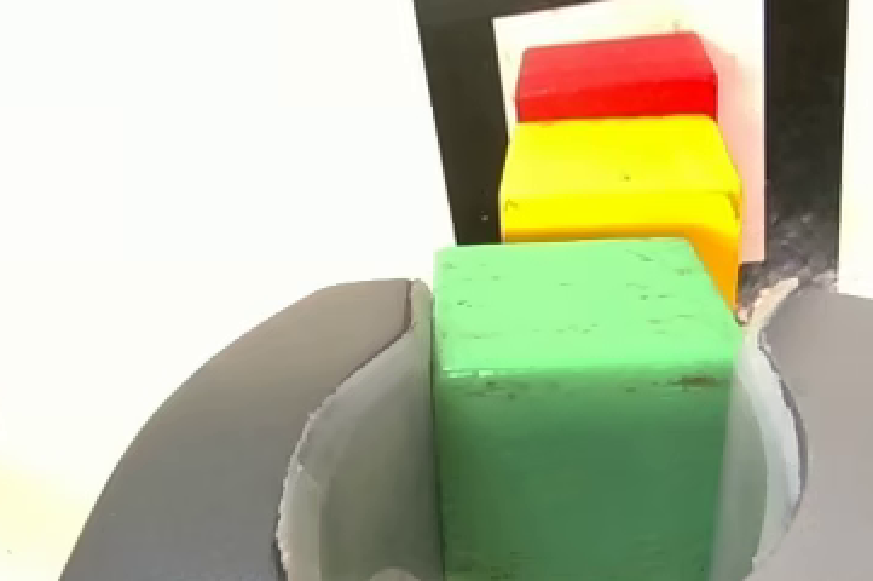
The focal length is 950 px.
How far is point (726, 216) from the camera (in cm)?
15.2
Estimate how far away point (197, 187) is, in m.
0.255
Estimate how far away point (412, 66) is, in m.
0.231
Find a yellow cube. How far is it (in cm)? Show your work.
Location: (581, 177)
Edge pixels: (500, 198), (742, 213)
Size in the image = √((742 − 500)² + (213 − 198)²) = 242 px
True size ≈ 3.9 cm
Distance from the camera = focal length × true size / size in the image = 950 × 3.9 / 242 = 15.3 cm
